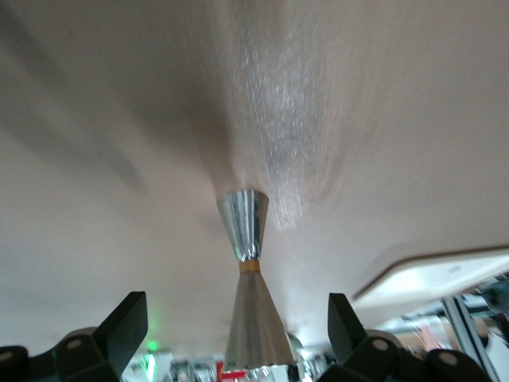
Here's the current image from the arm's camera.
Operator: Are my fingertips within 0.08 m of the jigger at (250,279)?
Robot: yes
